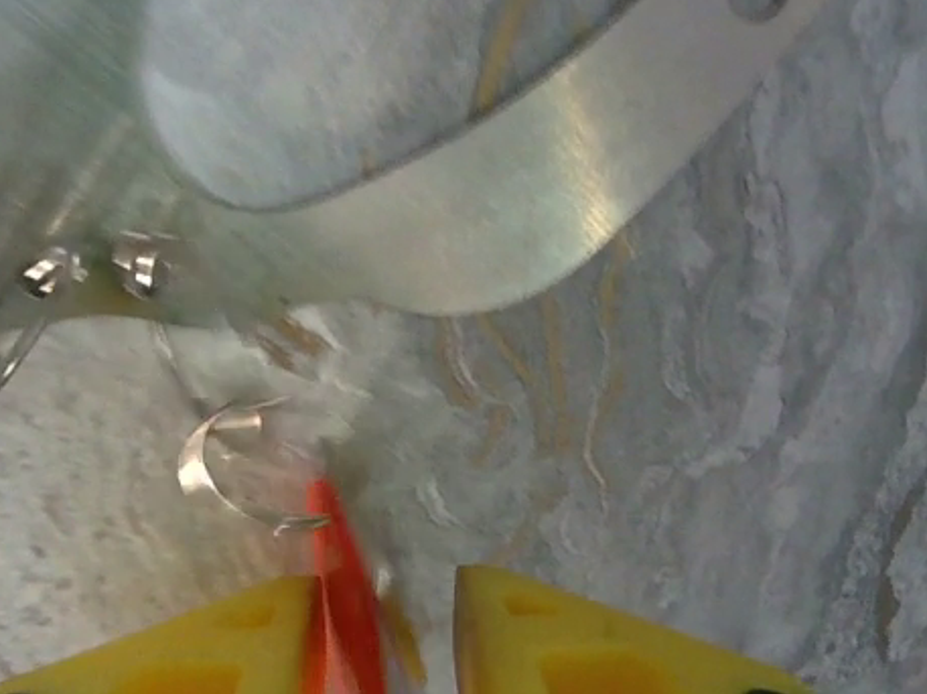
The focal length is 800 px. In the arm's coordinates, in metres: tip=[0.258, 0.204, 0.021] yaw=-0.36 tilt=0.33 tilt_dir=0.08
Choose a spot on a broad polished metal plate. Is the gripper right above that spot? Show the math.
Broad polished metal plate: pixel (481, 207)
Where the gripper would land: (374, 576)
Gap right in the picture ≈ 0.014 m
Gap up in the picture ≈ 0.046 m
Picture right, in the arm's axes = (cos(yaw), sin(yaw)) = (cos(-0.36), sin(-0.36)) = (0.936, -0.352)
Picture up, in the arm's axes = (-sin(yaw), cos(yaw)) = (0.352, 0.936)
Move = gap right × picture right + gap up × picture up = 0.014 × (0.936, -0.352) + 0.046 × (0.352, 0.936) = (0.029, 0.038) m
New position = tip + move = (0.258, 0.204) + (0.029, 0.038) = (0.287, 0.242) m
Length of the move = √(0.029² + 0.038²) = 0.048 m
Lined up (within 0.02 m)? 0.048 ≥ 0.02, so no
